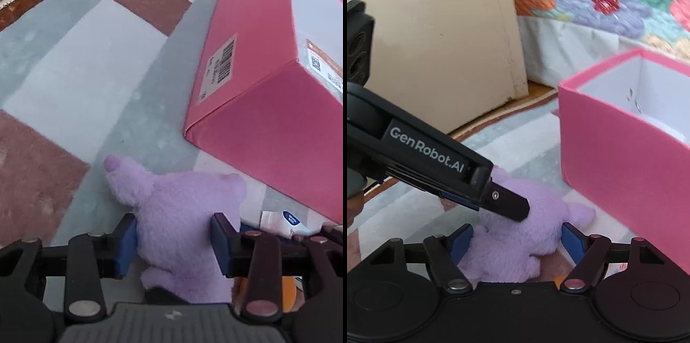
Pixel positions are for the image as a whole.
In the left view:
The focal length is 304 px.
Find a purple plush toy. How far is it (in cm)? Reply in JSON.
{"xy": [184, 220], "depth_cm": 14.3}
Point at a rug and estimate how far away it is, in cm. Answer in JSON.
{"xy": [14, 111], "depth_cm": 16.1}
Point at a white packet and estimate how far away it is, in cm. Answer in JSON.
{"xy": [282, 222], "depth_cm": 21.7}
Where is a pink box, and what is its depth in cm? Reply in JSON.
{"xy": [302, 127], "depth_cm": 16.8}
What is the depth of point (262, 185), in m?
0.246
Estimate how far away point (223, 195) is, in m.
0.159
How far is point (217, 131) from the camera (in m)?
0.198
